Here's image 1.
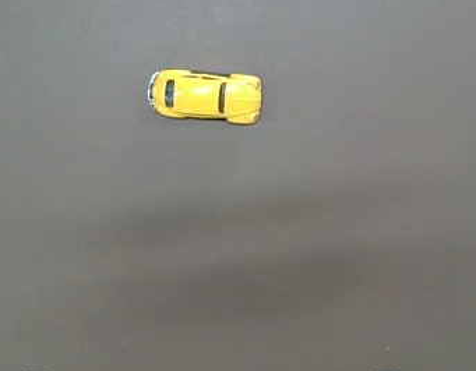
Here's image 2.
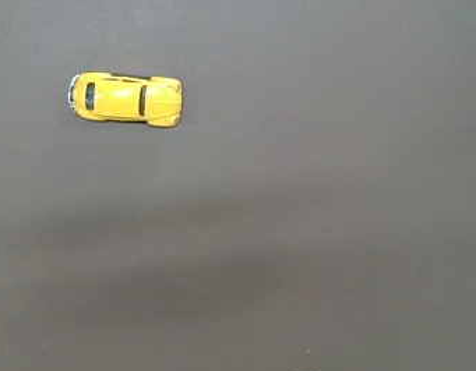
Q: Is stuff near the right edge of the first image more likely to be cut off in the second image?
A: No
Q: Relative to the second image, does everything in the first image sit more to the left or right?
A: Right
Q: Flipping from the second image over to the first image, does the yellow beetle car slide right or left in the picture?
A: Right
